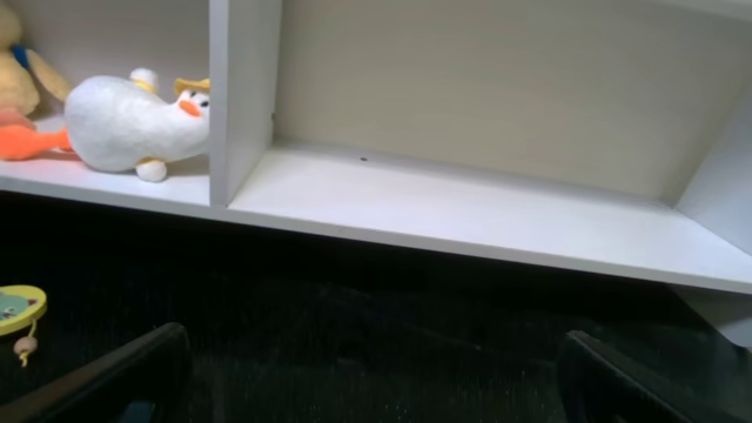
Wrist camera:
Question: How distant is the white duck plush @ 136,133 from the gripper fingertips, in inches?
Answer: 11.6

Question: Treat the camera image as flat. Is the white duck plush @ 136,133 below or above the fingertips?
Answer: above

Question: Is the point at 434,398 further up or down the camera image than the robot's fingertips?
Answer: down

